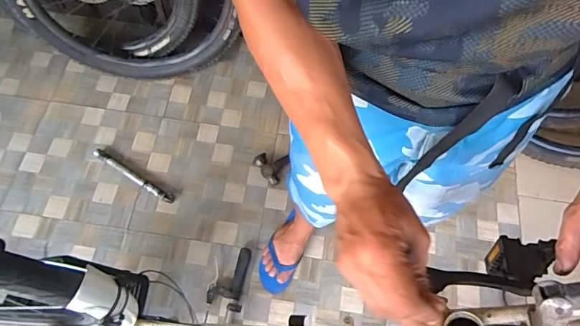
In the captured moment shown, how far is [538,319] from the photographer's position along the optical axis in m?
0.417

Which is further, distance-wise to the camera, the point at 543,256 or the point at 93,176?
the point at 93,176

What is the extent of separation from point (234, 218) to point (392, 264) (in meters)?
0.993

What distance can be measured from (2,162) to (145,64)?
21.68 inches

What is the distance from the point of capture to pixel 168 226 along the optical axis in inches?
49.76

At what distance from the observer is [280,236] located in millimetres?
1207

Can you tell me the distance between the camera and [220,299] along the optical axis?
1.153 meters

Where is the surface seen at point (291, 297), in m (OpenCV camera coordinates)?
(0.005, 0.380, 1.175)

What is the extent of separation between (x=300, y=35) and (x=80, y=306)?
14.29 inches

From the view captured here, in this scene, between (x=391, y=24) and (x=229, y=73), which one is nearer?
(x=391, y=24)

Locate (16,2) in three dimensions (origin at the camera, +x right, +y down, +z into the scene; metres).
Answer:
(-0.768, -0.451, 1.170)

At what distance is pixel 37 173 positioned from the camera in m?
1.318

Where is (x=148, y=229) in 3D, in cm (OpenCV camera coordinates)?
(-42.9, 20.1, 126.0)

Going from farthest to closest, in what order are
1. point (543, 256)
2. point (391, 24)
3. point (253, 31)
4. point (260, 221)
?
point (260, 221), point (543, 256), point (253, 31), point (391, 24)

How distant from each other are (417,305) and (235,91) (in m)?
1.245

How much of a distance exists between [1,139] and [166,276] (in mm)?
755

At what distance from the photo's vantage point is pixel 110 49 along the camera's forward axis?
4.542 ft

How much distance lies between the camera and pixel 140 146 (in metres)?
1.373

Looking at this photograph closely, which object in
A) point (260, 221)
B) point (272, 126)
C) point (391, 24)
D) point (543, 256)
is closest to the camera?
point (391, 24)

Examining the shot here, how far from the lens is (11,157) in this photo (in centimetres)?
134.7

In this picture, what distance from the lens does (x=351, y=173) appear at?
15.14 inches

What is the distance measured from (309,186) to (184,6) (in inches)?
33.05

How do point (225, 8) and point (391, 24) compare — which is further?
point (225, 8)
